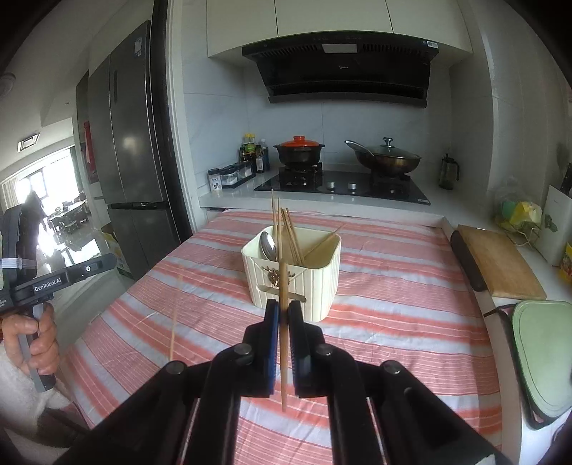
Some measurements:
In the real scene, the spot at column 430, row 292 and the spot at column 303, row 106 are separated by 118.7 centimeters, point to point.
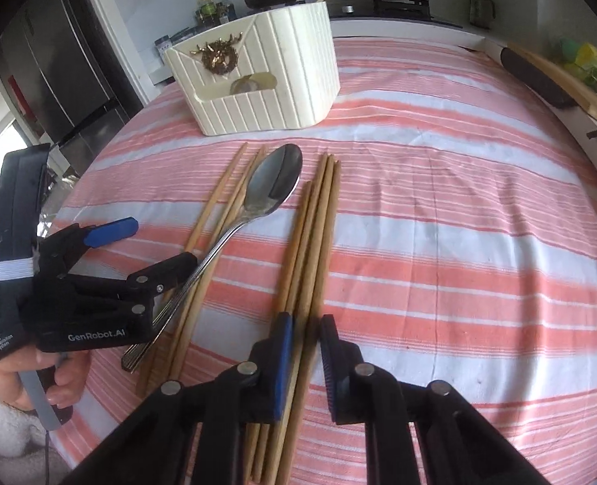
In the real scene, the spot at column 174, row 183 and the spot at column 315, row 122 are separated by 15.5 centimeters, point to point.
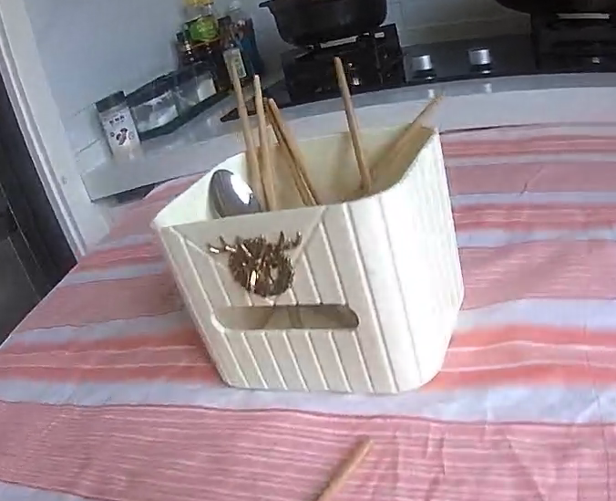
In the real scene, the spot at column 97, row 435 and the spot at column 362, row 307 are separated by 22.5 centimeters, point to point.
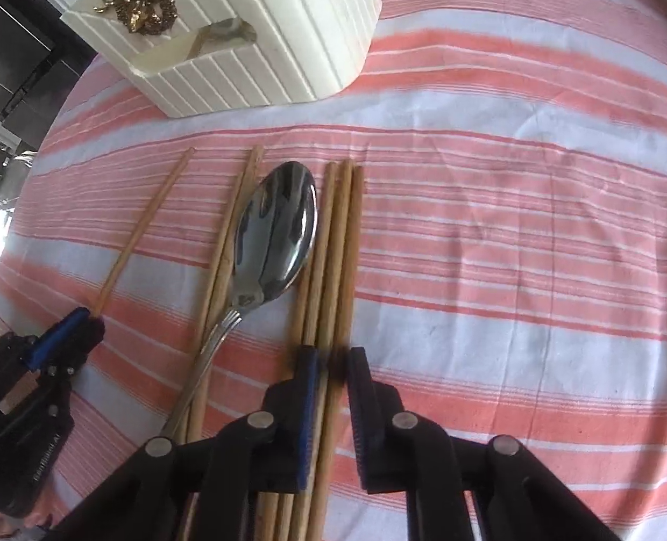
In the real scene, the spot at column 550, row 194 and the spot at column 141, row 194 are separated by 23.5 centimeters, point to point.
